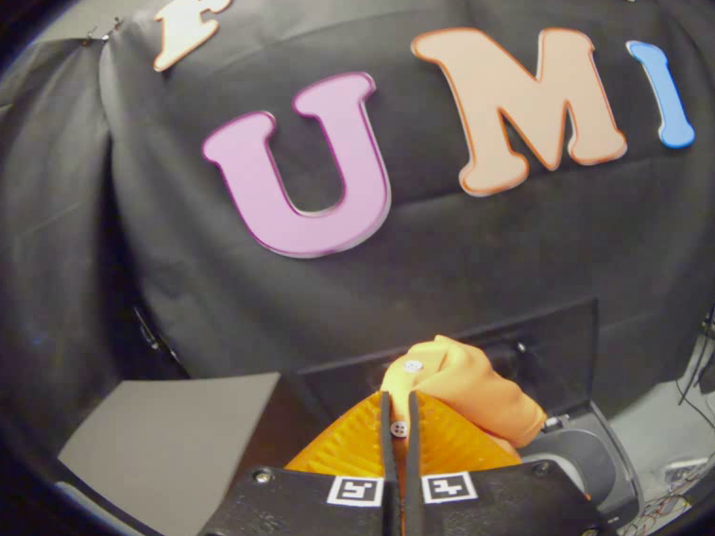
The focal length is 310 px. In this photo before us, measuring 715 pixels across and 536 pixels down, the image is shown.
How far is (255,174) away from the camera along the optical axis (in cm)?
45.3

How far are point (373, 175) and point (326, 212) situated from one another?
0.10 meters

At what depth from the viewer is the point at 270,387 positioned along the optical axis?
0.40 m

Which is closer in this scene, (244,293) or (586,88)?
(586,88)

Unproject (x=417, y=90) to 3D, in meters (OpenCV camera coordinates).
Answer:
(0.074, -0.290, 0.365)

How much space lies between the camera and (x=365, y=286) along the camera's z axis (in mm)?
503

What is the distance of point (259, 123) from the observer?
1.377 ft

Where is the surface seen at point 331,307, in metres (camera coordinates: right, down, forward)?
(-0.047, 0.077, 0.531)

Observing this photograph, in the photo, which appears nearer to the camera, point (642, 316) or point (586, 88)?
point (586, 88)

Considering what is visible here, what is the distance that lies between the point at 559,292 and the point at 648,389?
0.58 meters

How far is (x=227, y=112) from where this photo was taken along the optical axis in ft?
1.37

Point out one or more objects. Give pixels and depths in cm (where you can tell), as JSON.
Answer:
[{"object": "orange garment", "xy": [467, 387]}, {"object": "washing machine", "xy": [594, 458], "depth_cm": 23.9}]

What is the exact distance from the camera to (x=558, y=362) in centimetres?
28.9

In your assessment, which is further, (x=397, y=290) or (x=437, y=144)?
(x=397, y=290)

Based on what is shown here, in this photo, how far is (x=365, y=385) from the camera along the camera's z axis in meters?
0.32

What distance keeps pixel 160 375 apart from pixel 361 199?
706 mm

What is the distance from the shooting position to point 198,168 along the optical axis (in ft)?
1.52

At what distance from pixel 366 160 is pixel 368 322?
30.5 centimetres
